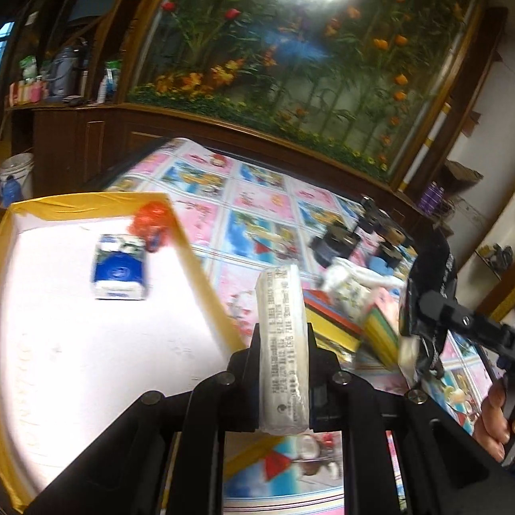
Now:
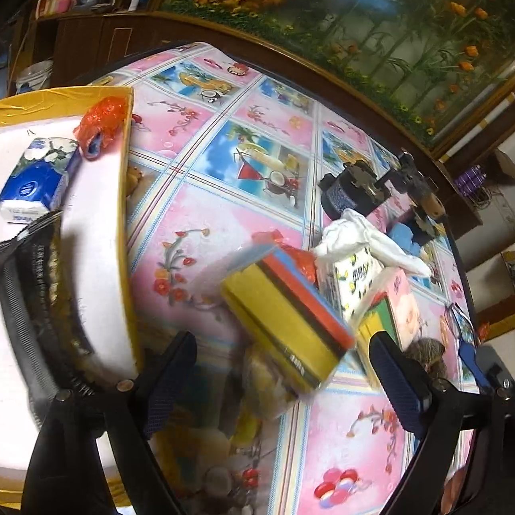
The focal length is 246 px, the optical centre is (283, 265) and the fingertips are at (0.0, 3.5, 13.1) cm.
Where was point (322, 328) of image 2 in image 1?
[345, 327]
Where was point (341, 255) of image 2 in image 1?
[340, 286]
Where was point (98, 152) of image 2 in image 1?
[157, 245]
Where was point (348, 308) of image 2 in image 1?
[354, 316]
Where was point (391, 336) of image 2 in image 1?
[388, 329]
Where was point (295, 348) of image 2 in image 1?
[336, 340]
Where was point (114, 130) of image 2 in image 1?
[167, 229]
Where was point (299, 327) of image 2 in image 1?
[332, 327]
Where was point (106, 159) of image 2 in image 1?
[163, 250]
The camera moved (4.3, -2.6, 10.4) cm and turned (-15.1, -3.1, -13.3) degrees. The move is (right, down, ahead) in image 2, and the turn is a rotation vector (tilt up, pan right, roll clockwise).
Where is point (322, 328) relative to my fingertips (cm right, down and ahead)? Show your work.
Match in image 1: (345, 327)
Lens distortion: small
Corrected for the turn = (345, 327) rotated by (15.1, 3.1, 13.3) degrees = (348, 276)
Parallax in y = 276 - 328 = -52 px
Pixels from centre = 276 - 265 = 11 px
Depth = (focal length × move down - pixels from centre × move ahead) / parallax = (246 × (-2.6) - 11 × 10.4) / (-52) = (-639.6 - 114.4) / (-52) = -754 / (-52) = 14.5 cm
Right of the camera = (x - centre x) × depth / focal length = (322 - 283) × 14.5 / 246 = 2.3 cm
Down from the camera = (y - centre y) × depth / focal length = (328 - 265) × 14.5 / 246 = 3.7 cm
Offset = (right, down, depth) - fingertips = (2.3, 3.7, 14.5) - (0.0, 3.5, 13.1) = (2.3, 0.2, 1.4) cm
Between the fingers? maybe
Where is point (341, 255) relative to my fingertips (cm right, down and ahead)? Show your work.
Match in image 1: (340, 286)
Lens distortion: small
Corrected for the turn = (340, 286) rotated by (15.1, 3.1, 13.3) degrees = (356, 236)
Parallax in y = 236 - 255 = -19 px
Pixels from centre = 236 - 265 = -29 px
Depth = (focal length × move down - pixels from centre × move ahead) / parallax = (246 × (-2.6) - (-29) × 10.4) / (-19) = (-639.6 - (-301.6)) / (-19) = -338 / (-19) = 17.8 cm
Right of the camera = (x - centre x) × depth / focal length = (341 - 283) × 17.8 / 246 = 4.2 cm
Down from the camera = (y - centre y) × depth / focal length = (255 - 265) × 17.8 / 246 = -0.7 cm
Offset = (right, down, depth) - fingertips = (4.2, -0.7, 17.8) - (0.0, 3.5, 13.1) = (4.2, -4.2, 4.7) cm
Between the fingers? no
